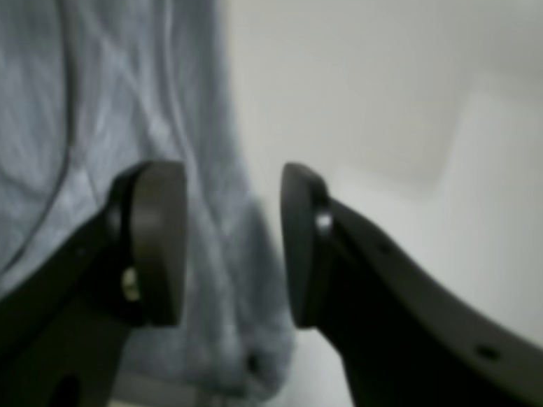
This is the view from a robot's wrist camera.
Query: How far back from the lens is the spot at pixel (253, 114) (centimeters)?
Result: About 13.0 centimeters from the camera.
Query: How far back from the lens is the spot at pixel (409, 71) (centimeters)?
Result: About 11.7 centimeters from the camera.
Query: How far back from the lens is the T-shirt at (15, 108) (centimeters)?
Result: About 13.8 centimeters from the camera.
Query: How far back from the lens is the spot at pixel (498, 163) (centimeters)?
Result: About 12.3 centimeters from the camera.
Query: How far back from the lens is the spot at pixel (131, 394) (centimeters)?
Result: About 18.2 centimeters from the camera.
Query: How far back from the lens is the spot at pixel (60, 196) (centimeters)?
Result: About 14.4 centimeters from the camera.
